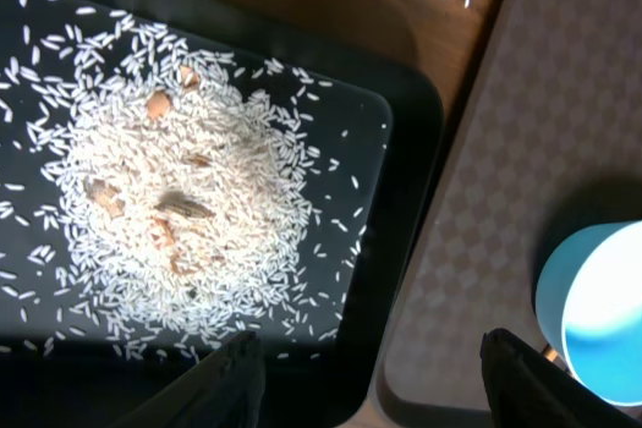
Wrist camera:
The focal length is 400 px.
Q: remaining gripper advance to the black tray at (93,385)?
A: ~0.062m
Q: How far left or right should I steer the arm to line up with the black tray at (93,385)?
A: 0.133m left
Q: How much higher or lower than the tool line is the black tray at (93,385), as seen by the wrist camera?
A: 0.088m down
